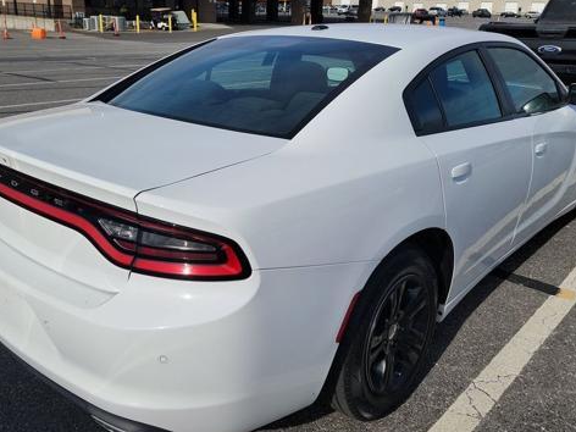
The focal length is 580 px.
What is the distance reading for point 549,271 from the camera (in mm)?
3875

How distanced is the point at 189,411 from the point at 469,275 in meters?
1.65

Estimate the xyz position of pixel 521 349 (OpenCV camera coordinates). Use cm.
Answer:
(119, 68, 299)

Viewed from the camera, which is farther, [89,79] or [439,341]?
[89,79]

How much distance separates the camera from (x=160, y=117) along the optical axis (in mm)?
2512

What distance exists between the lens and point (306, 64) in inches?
110

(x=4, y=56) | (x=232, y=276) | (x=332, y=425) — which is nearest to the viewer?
(x=232, y=276)

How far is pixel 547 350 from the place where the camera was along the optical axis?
9.79 ft

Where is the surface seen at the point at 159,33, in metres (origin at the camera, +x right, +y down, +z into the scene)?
(-7.91, -11.21, 35.18)

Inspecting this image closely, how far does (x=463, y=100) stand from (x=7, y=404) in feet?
8.10

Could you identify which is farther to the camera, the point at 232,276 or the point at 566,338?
the point at 566,338

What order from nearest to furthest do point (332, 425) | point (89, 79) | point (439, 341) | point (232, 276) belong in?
point (232, 276) < point (332, 425) < point (439, 341) < point (89, 79)

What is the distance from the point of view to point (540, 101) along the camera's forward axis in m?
3.37

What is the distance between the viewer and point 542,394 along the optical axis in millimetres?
2655

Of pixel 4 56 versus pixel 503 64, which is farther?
pixel 4 56

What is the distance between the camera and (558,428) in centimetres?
245

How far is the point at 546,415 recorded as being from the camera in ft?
8.29

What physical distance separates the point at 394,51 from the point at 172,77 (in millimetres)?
1162

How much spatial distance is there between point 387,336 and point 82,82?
37.1ft

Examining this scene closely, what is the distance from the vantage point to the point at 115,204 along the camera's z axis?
5.64ft

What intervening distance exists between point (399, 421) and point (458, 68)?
5.52 feet

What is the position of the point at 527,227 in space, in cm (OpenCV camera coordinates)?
(142, 7, 344)

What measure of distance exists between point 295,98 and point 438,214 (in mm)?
773
